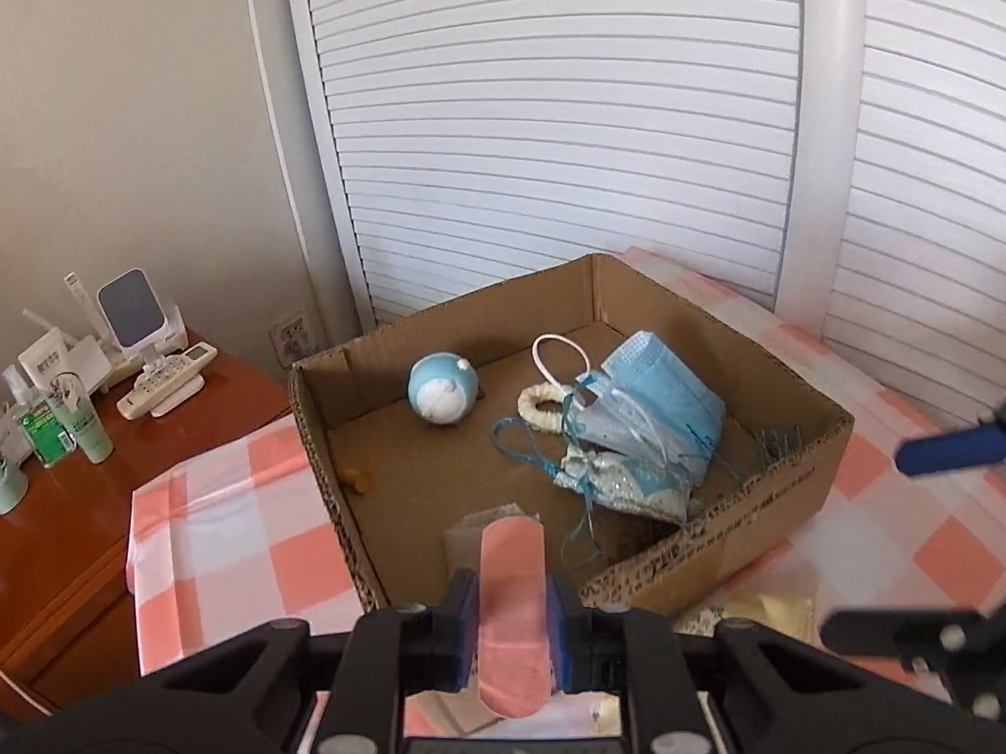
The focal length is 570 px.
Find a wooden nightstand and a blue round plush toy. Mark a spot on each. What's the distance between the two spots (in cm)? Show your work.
Wooden nightstand: pixel (40, 591), depth: about 37.3 cm
Blue round plush toy: pixel (442, 389), depth: about 35.1 cm
Difference in the image plane: about 42.6 cm
Depth difference = 37.3 - 35.1 = 2.2 cm
Distance = sqrt(difference in the image plane^2 + depth difference^2) = sqrt(42.6^2 + 2.2^2) = 42.7 cm
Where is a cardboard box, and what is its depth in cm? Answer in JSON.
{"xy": [429, 475], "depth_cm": 34.8}
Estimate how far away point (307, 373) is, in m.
0.36
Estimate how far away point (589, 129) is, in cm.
52.6
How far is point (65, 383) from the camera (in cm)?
43.6
